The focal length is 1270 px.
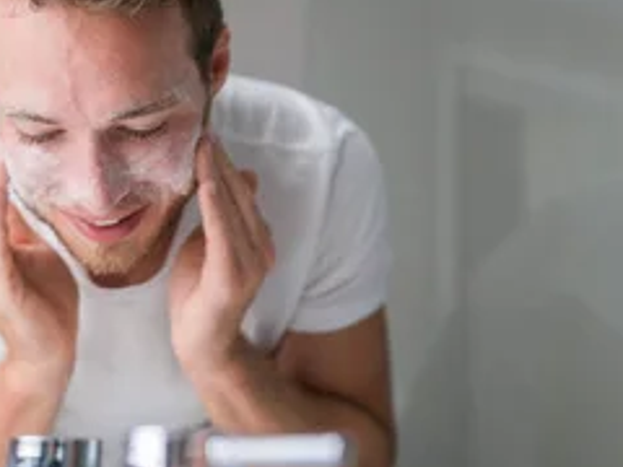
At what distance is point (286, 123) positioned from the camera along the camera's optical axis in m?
1.12

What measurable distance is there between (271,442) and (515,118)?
0.38 metres

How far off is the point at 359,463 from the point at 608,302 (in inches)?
10.9

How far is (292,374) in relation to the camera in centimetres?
106

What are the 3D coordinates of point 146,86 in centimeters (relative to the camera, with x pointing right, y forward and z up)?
(-13, 102, 12)

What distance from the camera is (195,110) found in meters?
1.05

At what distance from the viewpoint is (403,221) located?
1130mm

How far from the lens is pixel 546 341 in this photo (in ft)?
3.74

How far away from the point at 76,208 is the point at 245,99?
7.0 inches

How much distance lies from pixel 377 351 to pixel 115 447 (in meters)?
0.24

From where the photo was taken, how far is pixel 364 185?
1.13m

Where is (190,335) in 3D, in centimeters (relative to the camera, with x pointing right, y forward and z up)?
(-10, 104, -8)

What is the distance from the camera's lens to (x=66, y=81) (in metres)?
1.00

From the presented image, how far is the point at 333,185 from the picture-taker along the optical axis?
1.12 meters

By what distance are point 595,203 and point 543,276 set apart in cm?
9

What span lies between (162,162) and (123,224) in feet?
0.20

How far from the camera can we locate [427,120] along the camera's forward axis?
3.80 ft

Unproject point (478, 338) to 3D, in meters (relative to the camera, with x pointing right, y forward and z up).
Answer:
(0.14, 1.12, -0.09)
